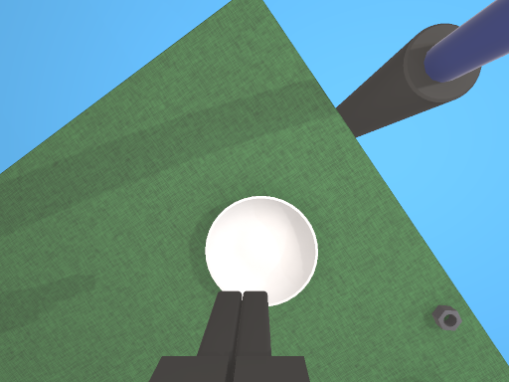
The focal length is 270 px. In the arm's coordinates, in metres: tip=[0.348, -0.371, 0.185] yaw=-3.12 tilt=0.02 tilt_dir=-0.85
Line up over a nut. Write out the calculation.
Nut: pixel (450, 321)
Where the gripper would land: (254, 230)
Gap right in the image ≈ 0.250 m
Gap up in the image ≈ -0.119 m
Image right, in the arm's axes = (cos(yaw), sin(yaw)) = (cos(-3.12), sin(-3.12)) = (-1.000, -0.022)
Image up, in the arm's axes = (-sin(yaw), cos(yaw)) = (0.022, -1.000)
Move = gap right × image right + gap up × image up = 0.250 × (-1.000, -0.022) + (-0.119) × (0.022, -1.000) = (-0.253, 0.113) m
Goal = tip + move = (0.348, -0.371) + (-0.253, 0.113) = (0.095, -0.258) m
Distance to move = √((-0.253)² + 0.113²) = 0.277 m
Lined up before the move (within 0.02 m)? 0.277 ≥ 0.02, so no
